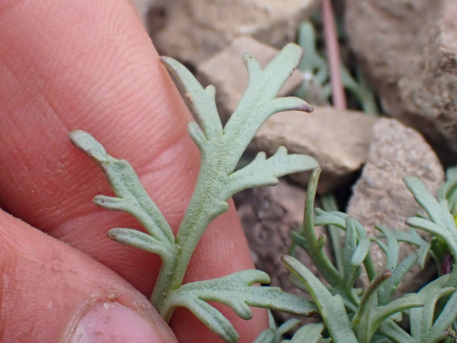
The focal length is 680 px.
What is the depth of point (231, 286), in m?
0.066
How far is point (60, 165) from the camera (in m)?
0.074
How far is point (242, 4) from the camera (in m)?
0.101
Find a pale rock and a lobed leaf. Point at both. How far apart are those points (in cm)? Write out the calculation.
Pale rock: at (392, 190), depth ≈ 8.0 cm
Lobed leaf: at (124, 189), depth ≈ 6.7 cm
Offset across the image ≈ 3.0 cm
Depth offset = 8.0 - 6.7 = 1.3 cm
Distance = sqrt(offset across the image^2 + depth offset^2) = sqrt(3.0^2 + 1.3^2) = 3.3 cm
